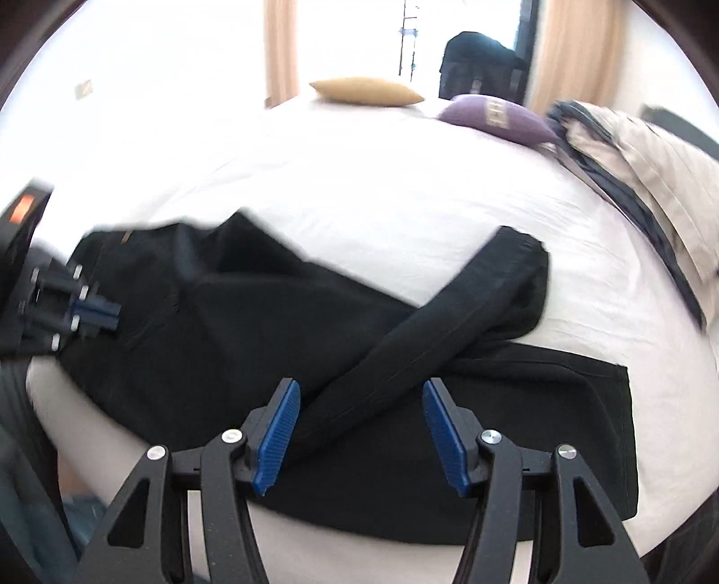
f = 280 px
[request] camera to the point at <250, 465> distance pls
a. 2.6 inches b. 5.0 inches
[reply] a.
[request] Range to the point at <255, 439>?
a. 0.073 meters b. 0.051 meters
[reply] a.
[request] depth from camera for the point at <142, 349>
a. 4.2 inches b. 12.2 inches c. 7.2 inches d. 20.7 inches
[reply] c.
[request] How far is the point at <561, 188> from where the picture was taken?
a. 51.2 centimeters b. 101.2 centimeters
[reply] a.
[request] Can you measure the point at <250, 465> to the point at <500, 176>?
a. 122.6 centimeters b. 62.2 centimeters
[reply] b.
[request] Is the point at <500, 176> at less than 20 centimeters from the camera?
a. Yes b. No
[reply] b.
